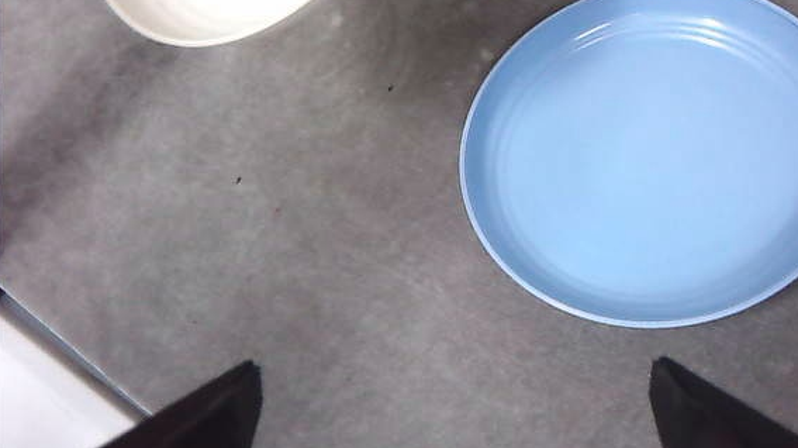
(1) Could you work out how far sideways the hand must move to line up with the blue plate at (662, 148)?
Solution: Right by 11.2 centimeters
(2) how far till the fingertips are even with the blue plate
Solution: About 23.4 centimeters
